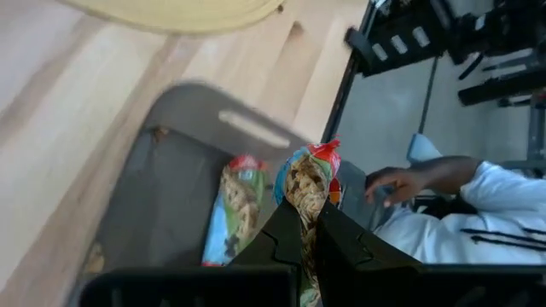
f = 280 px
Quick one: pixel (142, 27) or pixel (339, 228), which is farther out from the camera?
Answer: For pixel (339, 228) versus pixel (142, 27), the deeper object is pixel (142, 27).
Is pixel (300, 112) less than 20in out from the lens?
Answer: Yep
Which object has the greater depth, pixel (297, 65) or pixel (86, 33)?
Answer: Depth comparison of pixel (297, 65) and pixel (86, 33): the farther is pixel (297, 65).
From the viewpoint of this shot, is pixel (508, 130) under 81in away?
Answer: Nope
